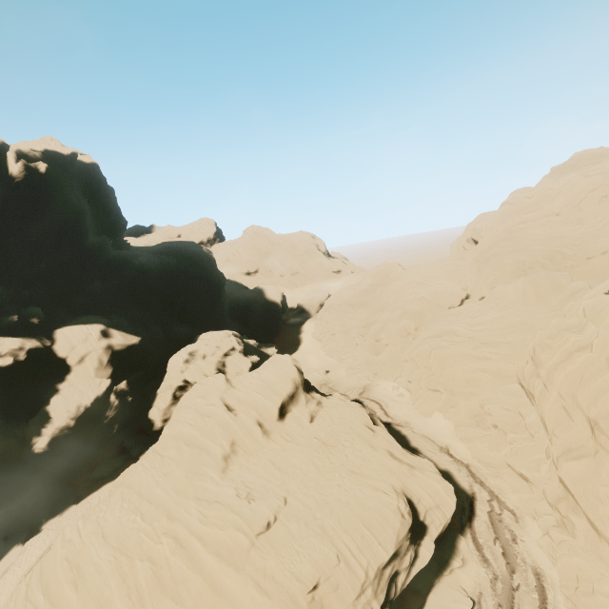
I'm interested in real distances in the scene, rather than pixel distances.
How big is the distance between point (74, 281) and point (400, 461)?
52371 mm

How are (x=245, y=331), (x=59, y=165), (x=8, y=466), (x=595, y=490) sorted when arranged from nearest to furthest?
1. (x=595, y=490)
2. (x=8, y=466)
3. (x=59, y=165)
4. (x=245, y=331)

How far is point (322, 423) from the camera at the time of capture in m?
27.9

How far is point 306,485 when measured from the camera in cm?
2094

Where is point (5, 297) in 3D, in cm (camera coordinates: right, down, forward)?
(-3818, -91, 3884)

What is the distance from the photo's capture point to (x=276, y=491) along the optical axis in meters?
20.3

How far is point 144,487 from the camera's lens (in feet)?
75.8

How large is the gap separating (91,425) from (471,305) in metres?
50.2

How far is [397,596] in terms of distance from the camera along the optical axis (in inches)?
705

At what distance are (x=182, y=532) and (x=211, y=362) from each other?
85.7 ft

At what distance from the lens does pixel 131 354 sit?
44000 millimetres

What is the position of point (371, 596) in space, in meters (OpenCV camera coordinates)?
(3.67, 15.95, 16.66)

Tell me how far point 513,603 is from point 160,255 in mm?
67282

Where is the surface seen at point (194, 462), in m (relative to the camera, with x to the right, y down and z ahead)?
(-8.48, 12.22, 23.48)

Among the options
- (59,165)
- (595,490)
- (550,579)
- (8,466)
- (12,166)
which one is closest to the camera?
(595,490)

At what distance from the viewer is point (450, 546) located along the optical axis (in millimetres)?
22219

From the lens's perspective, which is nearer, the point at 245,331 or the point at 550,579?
the point at 550,579

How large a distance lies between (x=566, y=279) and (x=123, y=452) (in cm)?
5726

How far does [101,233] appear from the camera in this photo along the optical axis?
56375mm

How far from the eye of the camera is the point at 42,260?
44.5 meters

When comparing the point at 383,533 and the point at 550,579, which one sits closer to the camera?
the point at 383,533

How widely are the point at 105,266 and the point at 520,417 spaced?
62.7 metres
